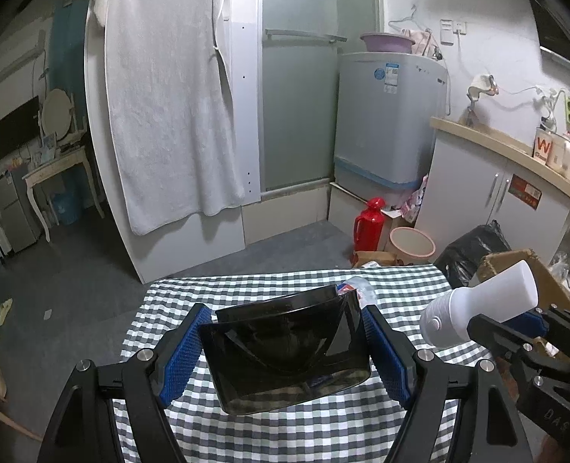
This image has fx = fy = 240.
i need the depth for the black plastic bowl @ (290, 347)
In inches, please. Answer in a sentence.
The camera is separated from the black plastic bowl @ (290, 347) by 3.6 inches.

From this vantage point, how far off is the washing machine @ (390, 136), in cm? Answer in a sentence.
The camera sees the washing machine @ (390, 136) at a depth of 93.6 centimeters.

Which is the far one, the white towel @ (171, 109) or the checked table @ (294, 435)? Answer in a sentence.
Given the white towel @ (171, 109) and the checked table @ (294, 435), the farther one from the lens is the white towel.

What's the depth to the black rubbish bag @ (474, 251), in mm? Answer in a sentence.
In this image, the depth of the black rubbish bag @ (474, 251) is roughly 701 millimeters.

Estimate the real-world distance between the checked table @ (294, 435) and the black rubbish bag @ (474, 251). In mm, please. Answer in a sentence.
The Euclidean distance from the checked table @ (294, 435) to the black rubbish bag @ (474, 251) measures 902 millimeters.

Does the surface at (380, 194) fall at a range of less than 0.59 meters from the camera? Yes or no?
No

